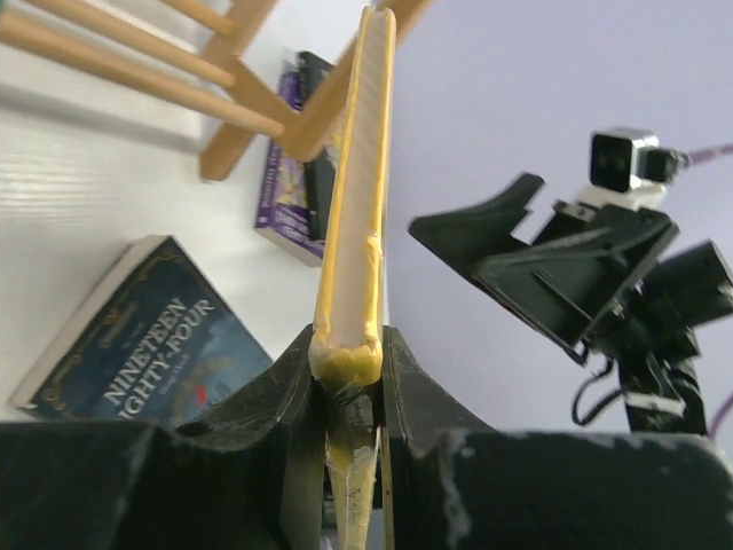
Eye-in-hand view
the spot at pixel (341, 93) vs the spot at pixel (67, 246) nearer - the spot at pixel (67, 246)
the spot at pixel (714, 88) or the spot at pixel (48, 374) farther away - the spot at pixel (714, 88)
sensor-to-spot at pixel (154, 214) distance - 40 centimetres
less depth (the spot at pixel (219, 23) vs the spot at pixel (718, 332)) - the spot at pixel (219, 23)
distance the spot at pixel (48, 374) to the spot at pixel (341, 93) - 28 centimetres
